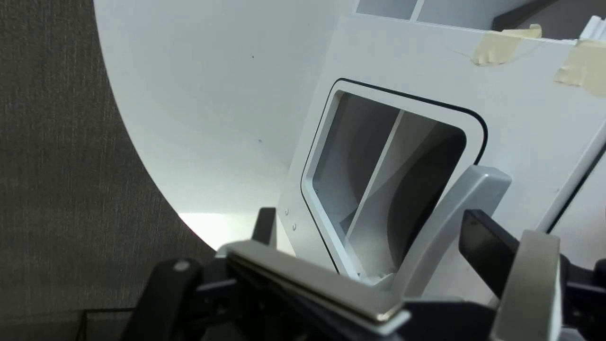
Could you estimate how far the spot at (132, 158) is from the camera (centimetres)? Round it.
121
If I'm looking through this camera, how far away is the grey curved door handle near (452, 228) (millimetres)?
179
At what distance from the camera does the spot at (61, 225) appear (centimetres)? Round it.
125
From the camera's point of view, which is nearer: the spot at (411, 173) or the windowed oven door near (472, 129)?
windowed oven door near (472, 129)
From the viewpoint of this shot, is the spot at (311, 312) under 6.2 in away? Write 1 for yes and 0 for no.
1
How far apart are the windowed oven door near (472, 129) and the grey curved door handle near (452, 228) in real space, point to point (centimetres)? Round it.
6
